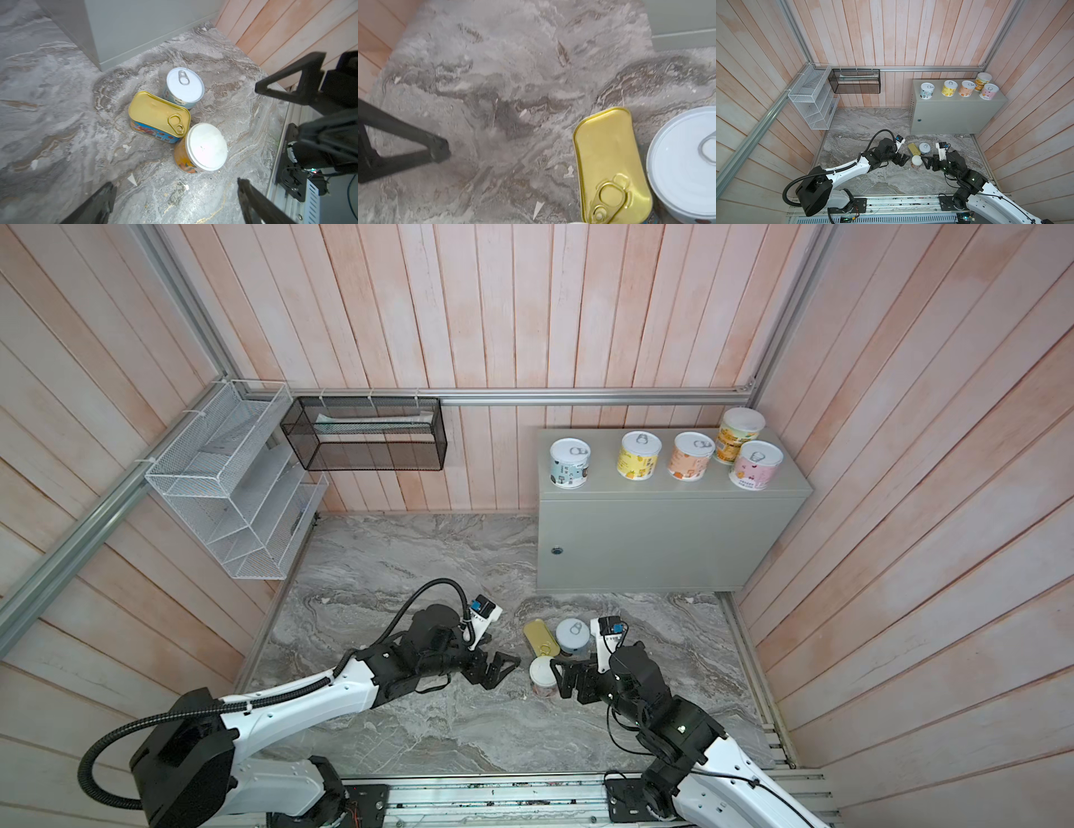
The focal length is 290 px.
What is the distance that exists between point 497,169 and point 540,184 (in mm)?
72

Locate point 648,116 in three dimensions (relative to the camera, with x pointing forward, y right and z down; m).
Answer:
(0.281, 0.113, 0.005)

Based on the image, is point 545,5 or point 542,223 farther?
point 545,5

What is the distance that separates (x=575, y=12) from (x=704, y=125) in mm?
299

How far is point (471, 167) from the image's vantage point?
0.389 meters

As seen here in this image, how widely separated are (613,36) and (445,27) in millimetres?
409

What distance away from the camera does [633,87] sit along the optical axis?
31.2 centimetres

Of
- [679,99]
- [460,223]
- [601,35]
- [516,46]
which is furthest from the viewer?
[516,46]

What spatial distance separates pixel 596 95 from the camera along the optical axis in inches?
13.19

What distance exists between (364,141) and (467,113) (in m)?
0.223

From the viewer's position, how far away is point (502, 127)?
396 mm

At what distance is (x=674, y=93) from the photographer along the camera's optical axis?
0.279m

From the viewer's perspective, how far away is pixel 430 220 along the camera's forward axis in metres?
0.378

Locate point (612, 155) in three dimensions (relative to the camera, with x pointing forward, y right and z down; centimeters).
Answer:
(22.6, 6.1, 3.3)

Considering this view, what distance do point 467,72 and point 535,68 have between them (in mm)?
147

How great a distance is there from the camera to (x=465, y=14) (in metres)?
0.640

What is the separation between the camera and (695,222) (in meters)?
0.163

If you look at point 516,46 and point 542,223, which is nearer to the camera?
point 542,223

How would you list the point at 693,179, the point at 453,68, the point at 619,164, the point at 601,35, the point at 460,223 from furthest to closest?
the point at 453,68
the point at 601,35
the point at 460,223
the point at 619,164
the point at 693,179

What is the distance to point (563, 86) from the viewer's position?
37.3 cm

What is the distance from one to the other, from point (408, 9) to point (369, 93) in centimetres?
26.8

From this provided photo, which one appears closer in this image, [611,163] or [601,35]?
[611,163]

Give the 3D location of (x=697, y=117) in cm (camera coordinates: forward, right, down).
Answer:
(19.0, 11.1, 0.4)
